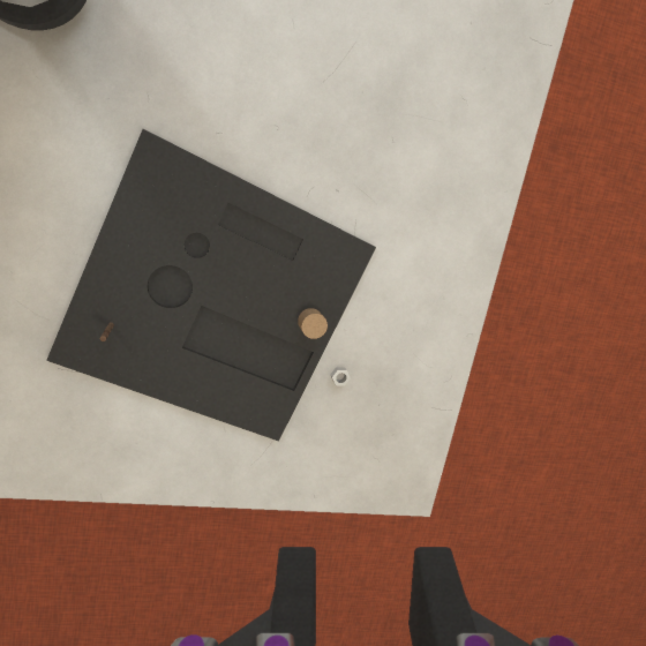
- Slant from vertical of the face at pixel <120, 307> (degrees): 90
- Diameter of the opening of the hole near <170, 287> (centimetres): 4
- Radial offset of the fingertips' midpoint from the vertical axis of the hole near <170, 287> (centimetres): 6
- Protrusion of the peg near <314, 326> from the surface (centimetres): 2
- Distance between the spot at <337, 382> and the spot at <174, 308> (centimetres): 17
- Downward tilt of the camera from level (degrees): 70
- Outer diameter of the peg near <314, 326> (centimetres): 2
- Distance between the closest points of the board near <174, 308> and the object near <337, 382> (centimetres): 2
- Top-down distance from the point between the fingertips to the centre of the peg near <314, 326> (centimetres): 7
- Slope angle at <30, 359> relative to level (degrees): 0
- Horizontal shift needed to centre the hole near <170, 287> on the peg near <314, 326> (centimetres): 13
